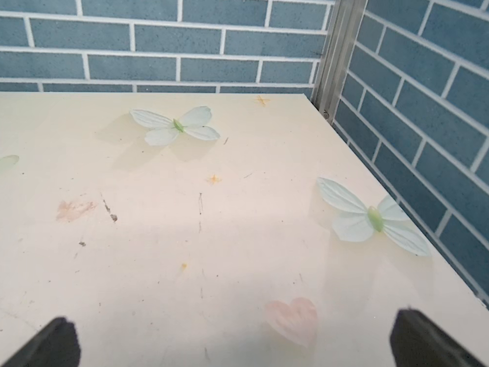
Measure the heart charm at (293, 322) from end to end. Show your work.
Actual size ≈ 3.5 cm
Opposite edges: (267, 322), (317, 322)
Apparent size = 317 − 267 = 50 px
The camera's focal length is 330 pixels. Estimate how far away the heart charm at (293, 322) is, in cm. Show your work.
Distance = focal length × actual size / apparent size = 330 × 3.5 / 50 = 23.1 cm
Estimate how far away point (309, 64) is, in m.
0.534
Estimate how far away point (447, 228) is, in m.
0.350
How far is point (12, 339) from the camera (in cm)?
19.6
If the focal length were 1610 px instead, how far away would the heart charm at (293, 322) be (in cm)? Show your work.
Distance = focal length × actual size / apparent size = 1610 × 3.5 / 50 = 112.7 cm
